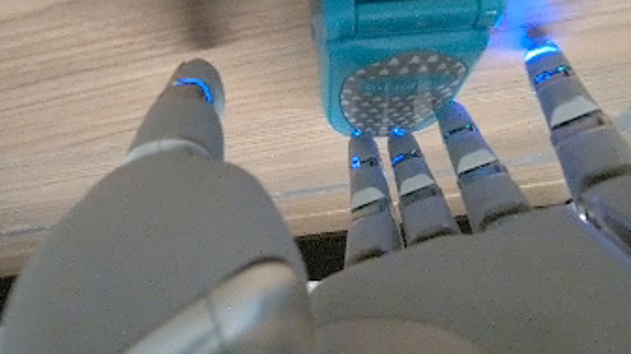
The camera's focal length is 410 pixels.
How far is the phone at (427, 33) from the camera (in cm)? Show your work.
Physical size: about 5.1 cm
Opposite edges: (317, 41), (495, 29)
Size in the image = sqrt((495 - 317)^2 + (41 - 29)^2) = 178 px
Depth = focal length * physical size / size in the image = 410 * 5.1 / 178 = 11.7 cm
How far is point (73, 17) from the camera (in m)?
0.140
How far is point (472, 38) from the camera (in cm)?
11.9
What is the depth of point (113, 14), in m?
0.141
